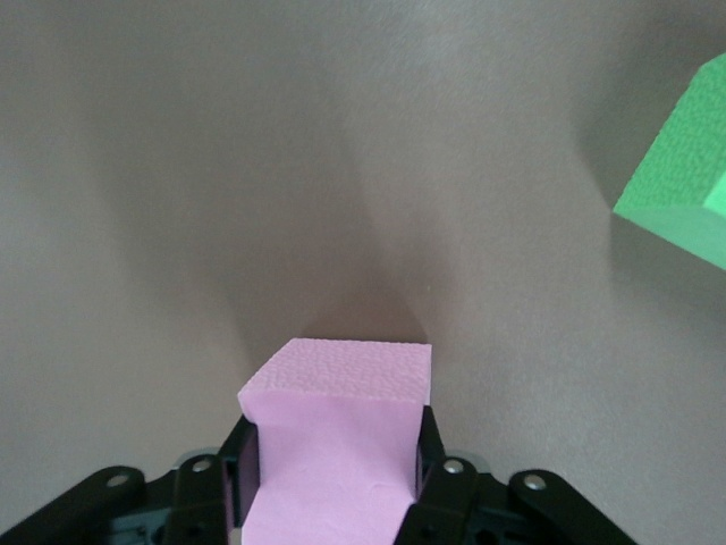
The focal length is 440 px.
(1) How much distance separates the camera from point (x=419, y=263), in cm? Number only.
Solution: 18
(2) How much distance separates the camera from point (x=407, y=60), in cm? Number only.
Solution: 17
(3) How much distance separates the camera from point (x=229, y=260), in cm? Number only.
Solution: 19
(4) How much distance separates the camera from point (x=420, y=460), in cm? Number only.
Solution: 13
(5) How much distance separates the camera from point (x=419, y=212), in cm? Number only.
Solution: 18
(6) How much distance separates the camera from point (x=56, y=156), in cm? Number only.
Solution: 20
